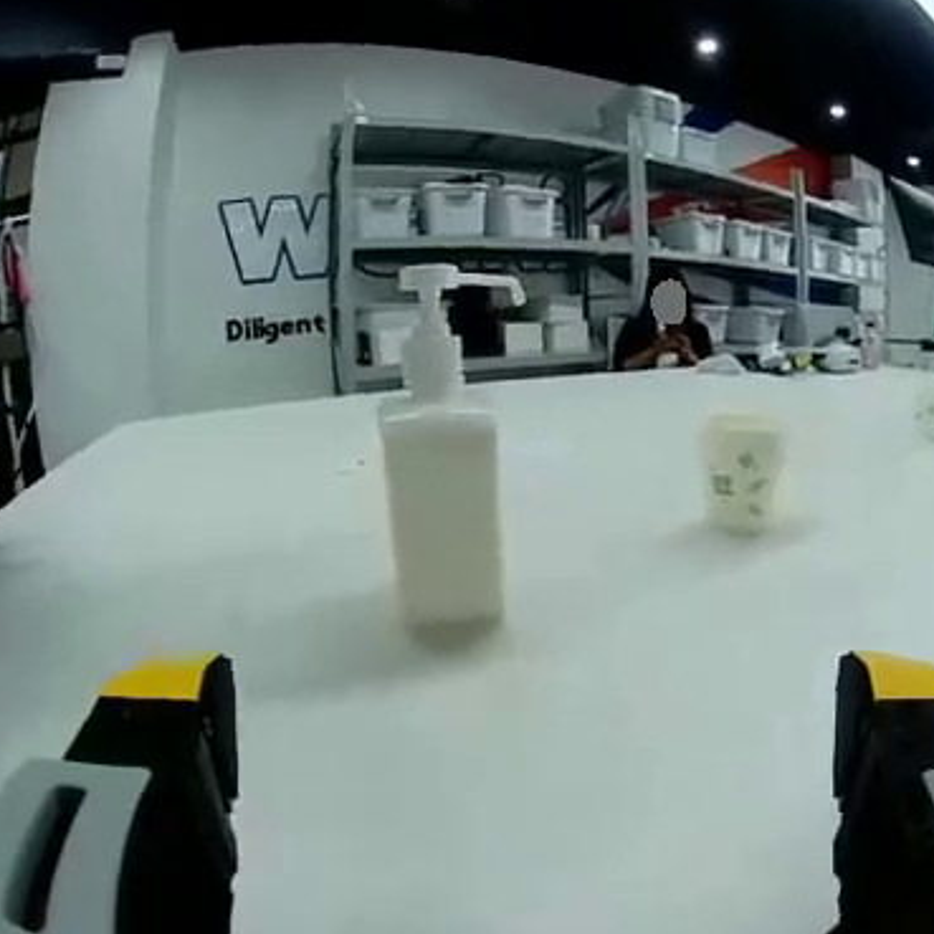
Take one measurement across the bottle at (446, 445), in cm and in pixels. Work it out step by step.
Physical size: about 5.5 cm
Endpoints: (383, 442), (497, 449)
Size in pixels = sqrt((497 - 383)^2 + (449 - 442)^2) = 114 px
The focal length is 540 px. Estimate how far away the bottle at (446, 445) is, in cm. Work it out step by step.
Depth = focal length * physical size / size in pixels = 540 * 5.5 / 114 = 26.1 cm
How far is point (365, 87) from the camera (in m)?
2.609
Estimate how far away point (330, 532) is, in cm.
42.6
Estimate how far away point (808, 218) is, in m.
3.832
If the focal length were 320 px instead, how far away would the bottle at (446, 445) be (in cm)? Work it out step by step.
Depth = focal length * physical size / size in pixels = 320 * 5.5 / 114 = 15.4 cm
